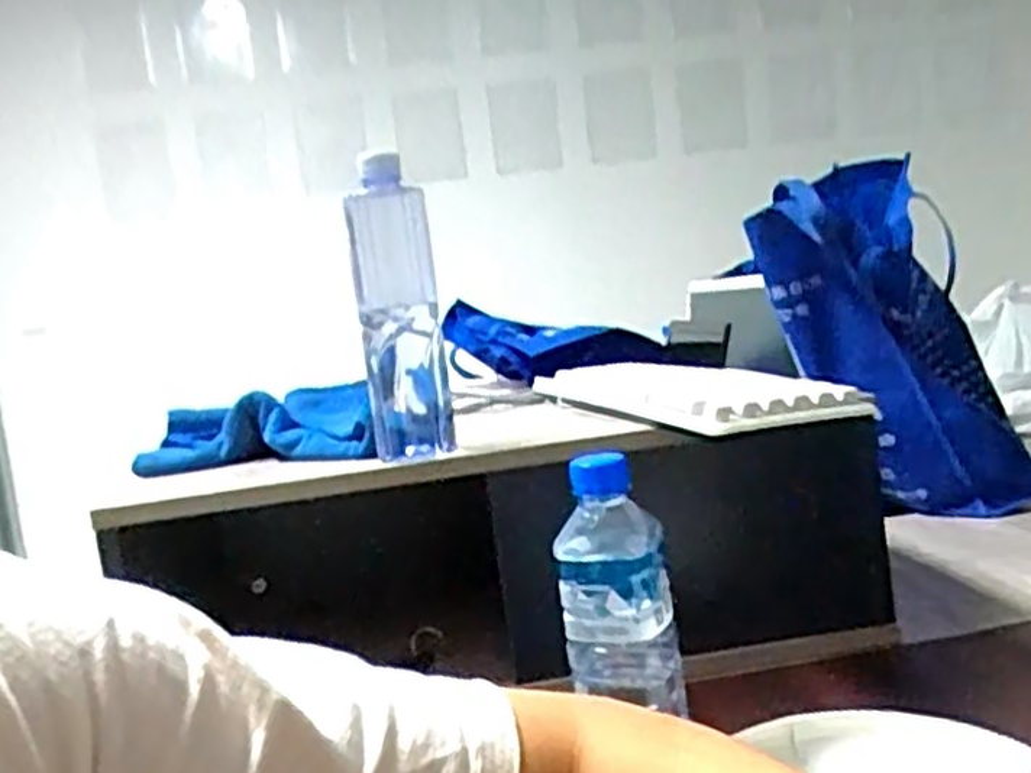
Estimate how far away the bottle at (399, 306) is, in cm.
72.7
